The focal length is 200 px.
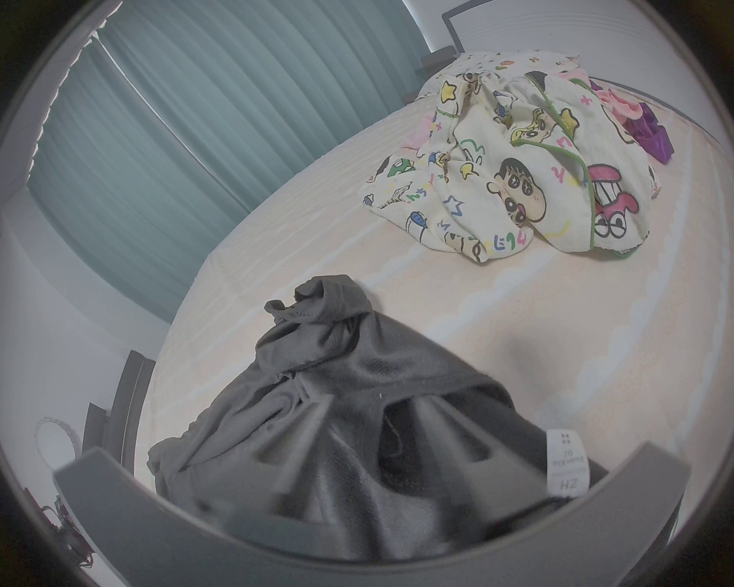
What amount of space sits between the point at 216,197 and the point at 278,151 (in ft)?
1.770

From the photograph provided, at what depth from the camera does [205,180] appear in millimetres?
1000

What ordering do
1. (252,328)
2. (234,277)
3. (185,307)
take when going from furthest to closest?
(185,307), (234,277), (252,328)

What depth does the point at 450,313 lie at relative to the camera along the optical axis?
0.410 feet

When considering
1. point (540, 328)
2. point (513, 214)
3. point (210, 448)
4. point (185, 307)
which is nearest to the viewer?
point (540, 328)

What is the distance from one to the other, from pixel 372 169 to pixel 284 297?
0.301 meters

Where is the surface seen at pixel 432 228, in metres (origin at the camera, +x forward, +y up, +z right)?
(0.159, 0.055, 0.056)

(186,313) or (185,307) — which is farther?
(185,307)

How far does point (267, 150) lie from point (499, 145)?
1437mm

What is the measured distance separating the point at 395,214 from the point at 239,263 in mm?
443

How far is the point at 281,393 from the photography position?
152 millimetres

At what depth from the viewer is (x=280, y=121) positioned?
0.931m

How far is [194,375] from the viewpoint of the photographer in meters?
0.266

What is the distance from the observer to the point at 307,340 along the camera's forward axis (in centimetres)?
13.4

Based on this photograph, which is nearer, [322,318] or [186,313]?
[322,318]

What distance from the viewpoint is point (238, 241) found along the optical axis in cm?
64.6

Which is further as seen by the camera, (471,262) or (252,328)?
(252,328)

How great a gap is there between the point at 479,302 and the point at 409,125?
2.007ft

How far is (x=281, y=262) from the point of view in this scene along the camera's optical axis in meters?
0.306

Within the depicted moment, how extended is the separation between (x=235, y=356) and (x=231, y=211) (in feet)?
4.755

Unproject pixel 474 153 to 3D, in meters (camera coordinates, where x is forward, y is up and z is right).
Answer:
(0.138, 0.124, 0.095)

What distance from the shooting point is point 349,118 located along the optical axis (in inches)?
40.64

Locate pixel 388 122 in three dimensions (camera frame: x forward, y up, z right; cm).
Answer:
(65.1, 70.3, 9.2)
